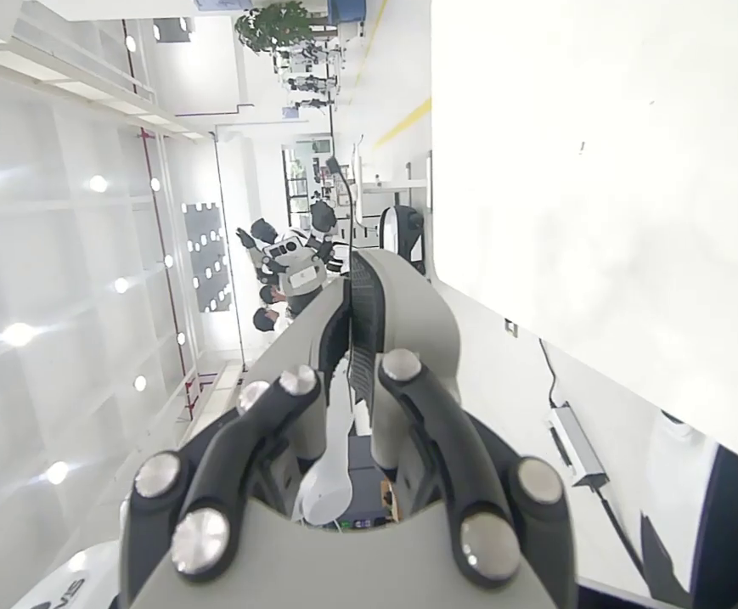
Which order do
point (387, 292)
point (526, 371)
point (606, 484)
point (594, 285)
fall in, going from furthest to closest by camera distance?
point (526, 371) > point (606, 484) > point (594, 285) > point (387, 292)

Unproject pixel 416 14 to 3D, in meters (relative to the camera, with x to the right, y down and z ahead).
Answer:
(0.379, -2.356, 2.883)

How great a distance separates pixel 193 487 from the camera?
0.068 m

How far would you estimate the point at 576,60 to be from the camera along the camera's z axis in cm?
35.5

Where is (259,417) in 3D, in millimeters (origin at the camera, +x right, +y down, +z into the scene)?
(-24, 23, 81)

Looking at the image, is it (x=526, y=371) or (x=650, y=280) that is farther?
(x=526, y=371)

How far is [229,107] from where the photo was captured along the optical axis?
20.959 feet

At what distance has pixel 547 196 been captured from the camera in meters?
0.424

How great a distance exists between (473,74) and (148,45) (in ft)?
25.961

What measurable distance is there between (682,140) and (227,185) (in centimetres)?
731.9

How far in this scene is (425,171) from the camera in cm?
306.4

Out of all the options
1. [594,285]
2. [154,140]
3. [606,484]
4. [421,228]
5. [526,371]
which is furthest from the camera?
[154,140]

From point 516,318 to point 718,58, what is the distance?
33.0cm

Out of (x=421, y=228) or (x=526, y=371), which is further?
(x=421, y=228)

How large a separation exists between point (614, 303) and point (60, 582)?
0.621m

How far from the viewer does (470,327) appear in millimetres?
2611

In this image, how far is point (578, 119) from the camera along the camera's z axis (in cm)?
36.0

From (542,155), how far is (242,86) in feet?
23.983

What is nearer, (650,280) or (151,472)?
(151,472)

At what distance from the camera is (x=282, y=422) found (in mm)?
82

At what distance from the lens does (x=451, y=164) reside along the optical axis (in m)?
0.700

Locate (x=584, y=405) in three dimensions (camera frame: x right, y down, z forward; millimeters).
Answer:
(792, 363, 1483)

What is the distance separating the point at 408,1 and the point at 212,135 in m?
4.736
